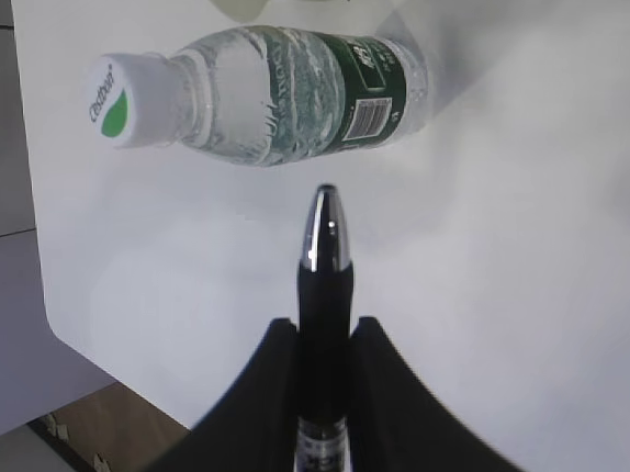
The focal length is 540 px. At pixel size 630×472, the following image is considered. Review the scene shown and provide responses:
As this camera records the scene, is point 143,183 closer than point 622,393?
No

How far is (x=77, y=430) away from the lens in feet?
9.98

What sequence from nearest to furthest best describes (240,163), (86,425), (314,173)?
(240,163) → (314,173) → (86,425)

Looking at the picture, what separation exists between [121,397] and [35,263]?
1.52m

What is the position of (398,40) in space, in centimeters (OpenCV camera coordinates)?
(4.7, -11.1, 30.1)

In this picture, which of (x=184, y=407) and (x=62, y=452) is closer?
(x=184, y=407)

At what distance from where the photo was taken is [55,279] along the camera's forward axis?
68.2cm

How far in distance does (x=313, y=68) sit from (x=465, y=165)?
0.12 metres

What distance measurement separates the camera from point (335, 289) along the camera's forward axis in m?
0.10

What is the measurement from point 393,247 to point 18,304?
1.14 meters

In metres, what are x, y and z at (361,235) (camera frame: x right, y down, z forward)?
(0.031, 0.000, 0.351)

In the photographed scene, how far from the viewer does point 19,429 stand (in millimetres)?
3198

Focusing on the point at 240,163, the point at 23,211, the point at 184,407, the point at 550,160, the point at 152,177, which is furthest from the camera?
the point at 23,211

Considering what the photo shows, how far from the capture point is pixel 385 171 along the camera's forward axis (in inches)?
12.89

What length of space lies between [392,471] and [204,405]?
19.16 inches

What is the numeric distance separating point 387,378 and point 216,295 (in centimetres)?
39.3

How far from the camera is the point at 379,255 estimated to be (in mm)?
345

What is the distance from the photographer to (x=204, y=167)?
442 millimetres

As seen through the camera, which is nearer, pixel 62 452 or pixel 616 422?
pixel 616 422

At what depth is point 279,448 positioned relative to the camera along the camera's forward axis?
0.237 ft

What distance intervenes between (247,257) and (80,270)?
0.29 m

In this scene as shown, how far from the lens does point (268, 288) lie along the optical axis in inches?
16.66

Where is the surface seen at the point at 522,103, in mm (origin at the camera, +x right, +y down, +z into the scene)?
(103, -66, 266)
